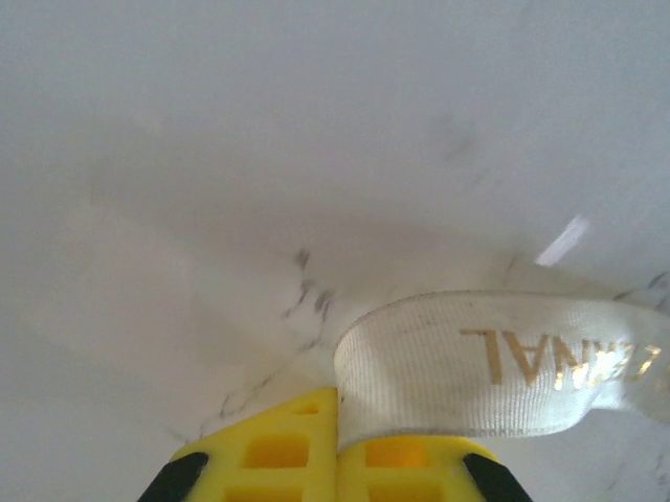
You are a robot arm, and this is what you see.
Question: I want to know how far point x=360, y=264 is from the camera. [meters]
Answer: 0.083

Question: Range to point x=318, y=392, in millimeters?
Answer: 88

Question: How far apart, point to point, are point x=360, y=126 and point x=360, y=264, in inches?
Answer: 1.0

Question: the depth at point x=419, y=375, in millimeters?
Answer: 70

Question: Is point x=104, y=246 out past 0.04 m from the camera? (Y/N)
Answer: Y

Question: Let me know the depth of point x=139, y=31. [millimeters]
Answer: 67

